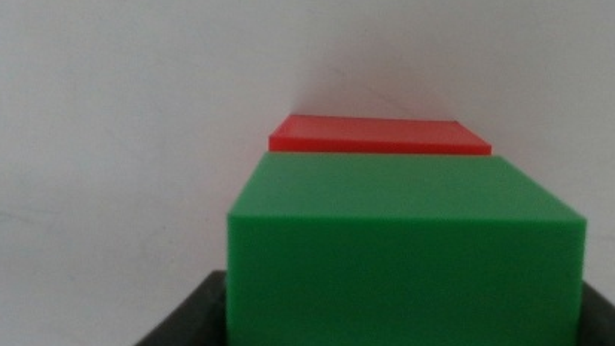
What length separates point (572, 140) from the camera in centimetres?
19.4

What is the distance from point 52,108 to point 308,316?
0.124 meters

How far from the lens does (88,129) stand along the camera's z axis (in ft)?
0.653

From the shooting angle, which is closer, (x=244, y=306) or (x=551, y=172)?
(x=244, y=306)

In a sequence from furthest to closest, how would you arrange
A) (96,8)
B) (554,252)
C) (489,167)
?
1. (96,8)
2. (489,167)
3. (554,252)

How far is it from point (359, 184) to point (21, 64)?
0.117 metres

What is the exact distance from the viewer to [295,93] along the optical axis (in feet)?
0.635

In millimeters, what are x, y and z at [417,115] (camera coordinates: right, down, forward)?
(32, -17, 195)

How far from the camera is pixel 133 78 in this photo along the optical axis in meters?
0.195

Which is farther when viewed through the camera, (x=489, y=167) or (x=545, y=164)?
(x=545, y=164)

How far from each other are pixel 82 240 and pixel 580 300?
0.492 ft

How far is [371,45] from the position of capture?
19.0 cm

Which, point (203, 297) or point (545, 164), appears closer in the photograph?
point (203, 297)

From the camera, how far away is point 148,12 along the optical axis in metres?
0.190

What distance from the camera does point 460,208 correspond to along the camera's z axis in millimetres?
114

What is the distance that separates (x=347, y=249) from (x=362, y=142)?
0.234ft

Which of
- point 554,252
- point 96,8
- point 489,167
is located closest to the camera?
point 554,252

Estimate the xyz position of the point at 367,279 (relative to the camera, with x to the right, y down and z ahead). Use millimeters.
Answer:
(9, 17, 107)

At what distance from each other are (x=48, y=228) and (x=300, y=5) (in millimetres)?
99

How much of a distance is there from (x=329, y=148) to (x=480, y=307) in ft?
0.253

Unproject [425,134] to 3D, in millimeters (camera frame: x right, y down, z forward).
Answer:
(32, -10, 181)

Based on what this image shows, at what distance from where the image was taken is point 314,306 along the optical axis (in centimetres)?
10.8

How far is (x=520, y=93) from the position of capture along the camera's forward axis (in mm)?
192
